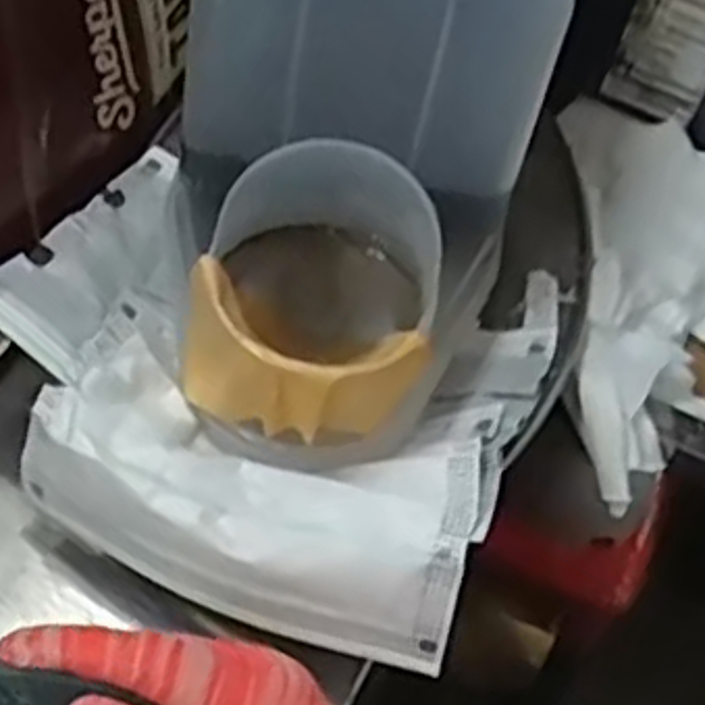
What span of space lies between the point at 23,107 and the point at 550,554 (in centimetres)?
42.0

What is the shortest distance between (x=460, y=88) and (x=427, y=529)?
15.8 cm

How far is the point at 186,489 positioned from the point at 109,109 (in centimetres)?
19.6

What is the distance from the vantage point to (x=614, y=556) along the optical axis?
71.1cm

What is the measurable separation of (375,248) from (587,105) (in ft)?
0.653

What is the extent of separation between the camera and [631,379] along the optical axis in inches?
19.71

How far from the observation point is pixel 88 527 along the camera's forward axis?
0.438 meters

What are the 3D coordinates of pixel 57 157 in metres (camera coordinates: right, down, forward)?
(-0.127, -0.084, 0.502)

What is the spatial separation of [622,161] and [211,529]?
0.997 ft

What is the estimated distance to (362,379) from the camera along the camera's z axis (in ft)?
1.367

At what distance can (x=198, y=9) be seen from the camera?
432 millimetres

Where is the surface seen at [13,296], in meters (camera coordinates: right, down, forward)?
(-0.134, -0.022, 0.459)

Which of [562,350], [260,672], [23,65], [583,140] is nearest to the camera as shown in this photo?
[260,672]

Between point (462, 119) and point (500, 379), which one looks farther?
point (500, 379)

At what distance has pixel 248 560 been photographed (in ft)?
1.339

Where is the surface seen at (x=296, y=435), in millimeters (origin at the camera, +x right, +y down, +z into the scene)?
(-21, 30, 434)

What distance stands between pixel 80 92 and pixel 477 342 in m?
0.202

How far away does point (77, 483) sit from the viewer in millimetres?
428

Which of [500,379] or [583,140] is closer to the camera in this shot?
[500,379]

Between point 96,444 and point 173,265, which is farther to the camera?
point 173,265

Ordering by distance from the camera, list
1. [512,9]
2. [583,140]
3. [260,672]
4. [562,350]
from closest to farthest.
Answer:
[260,672], [512,9], [562,350], [583,140]

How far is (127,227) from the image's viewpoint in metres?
0.516

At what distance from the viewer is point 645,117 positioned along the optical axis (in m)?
0.603
